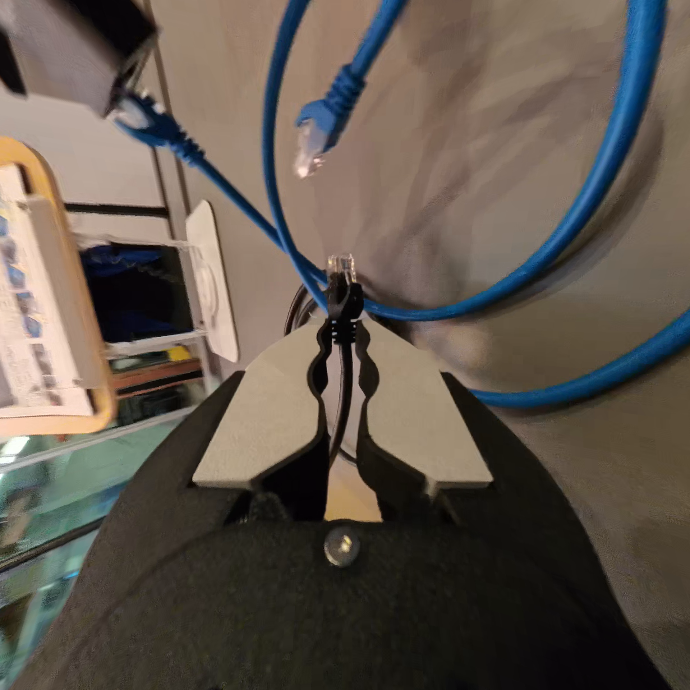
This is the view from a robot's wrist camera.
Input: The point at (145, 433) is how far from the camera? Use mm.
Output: 4974 mm
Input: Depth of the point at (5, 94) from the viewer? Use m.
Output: 3.005 m
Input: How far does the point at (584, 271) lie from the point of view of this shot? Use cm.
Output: 9.3 cm
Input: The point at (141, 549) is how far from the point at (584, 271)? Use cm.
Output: 13.5 cm
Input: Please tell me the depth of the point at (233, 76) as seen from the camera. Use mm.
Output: 253 mm
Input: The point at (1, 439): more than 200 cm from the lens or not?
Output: yes
